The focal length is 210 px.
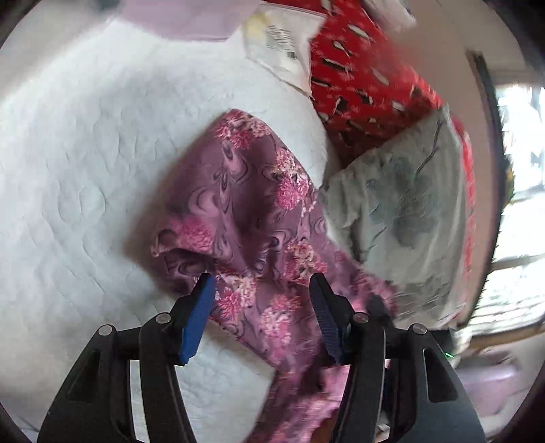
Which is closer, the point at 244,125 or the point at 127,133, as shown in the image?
the point at 127,133

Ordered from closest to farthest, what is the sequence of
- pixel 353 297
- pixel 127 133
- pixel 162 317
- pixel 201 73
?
pixel 162 317 < pixel 127 133 < pixel 201 73 < pixel 353 297

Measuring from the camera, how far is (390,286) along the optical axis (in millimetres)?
341

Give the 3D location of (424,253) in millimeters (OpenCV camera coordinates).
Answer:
(313, 57, 321)

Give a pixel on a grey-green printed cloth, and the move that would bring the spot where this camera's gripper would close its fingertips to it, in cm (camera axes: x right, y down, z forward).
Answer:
(401, 211), offset (22.4, -5.6, 15.9)

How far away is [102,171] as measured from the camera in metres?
0.094

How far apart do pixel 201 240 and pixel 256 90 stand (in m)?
0.185

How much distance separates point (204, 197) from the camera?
0.378ft

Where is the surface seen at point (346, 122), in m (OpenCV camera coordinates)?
(0.149, -0.184, 0.328)

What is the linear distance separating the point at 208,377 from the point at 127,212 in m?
0.129

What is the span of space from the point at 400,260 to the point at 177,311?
15.30 inches

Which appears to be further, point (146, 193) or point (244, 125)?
point (244, 125)

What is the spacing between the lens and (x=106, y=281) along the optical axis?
0.090m

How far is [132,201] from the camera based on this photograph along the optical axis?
0.354 ft

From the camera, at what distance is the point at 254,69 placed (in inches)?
7.99

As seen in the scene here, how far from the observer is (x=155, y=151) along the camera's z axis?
0.121 meters

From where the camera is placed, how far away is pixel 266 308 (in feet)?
0.539

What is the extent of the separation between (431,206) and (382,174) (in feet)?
0.399

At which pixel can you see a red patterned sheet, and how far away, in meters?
(357, 78), 0.281 meters
